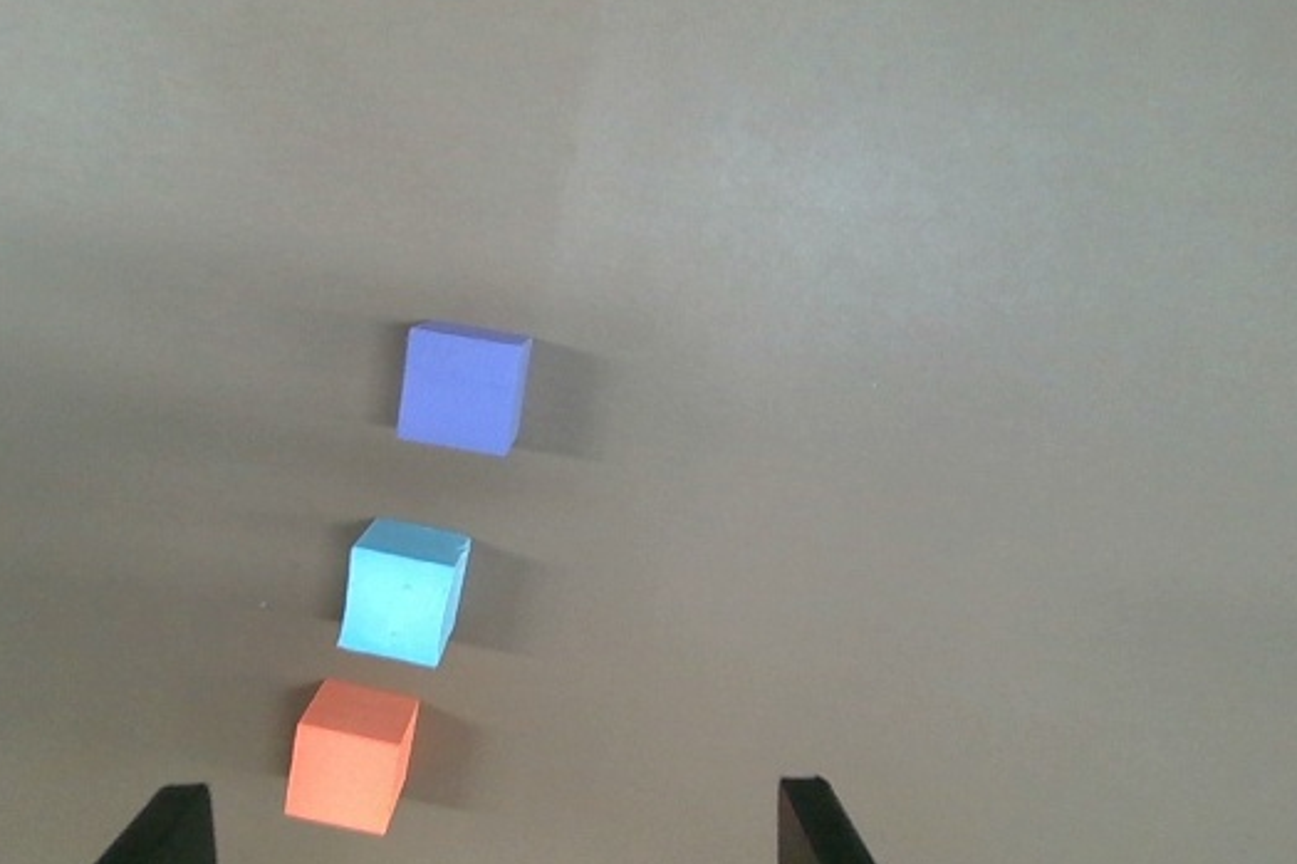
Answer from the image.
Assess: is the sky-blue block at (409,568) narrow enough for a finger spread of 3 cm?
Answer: No.
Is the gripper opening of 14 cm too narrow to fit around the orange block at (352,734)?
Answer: No.
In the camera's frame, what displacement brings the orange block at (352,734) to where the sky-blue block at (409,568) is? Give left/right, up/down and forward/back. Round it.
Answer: Right: 4 cm / up: 10 cm / back: 3 cm.
